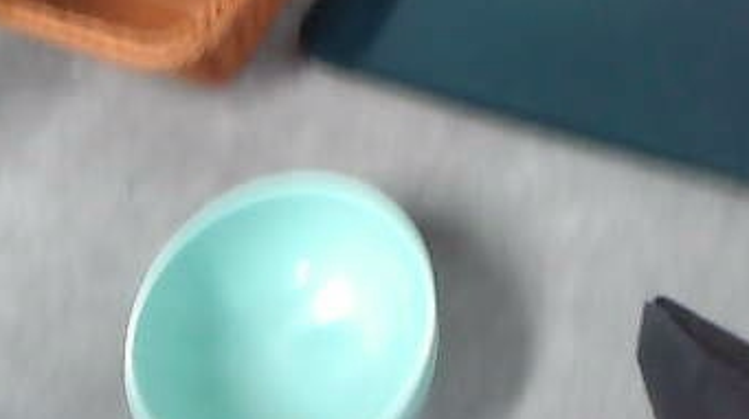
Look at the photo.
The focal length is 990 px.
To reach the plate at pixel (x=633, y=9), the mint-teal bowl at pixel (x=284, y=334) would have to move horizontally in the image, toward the right.
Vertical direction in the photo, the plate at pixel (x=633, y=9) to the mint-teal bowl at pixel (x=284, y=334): down.
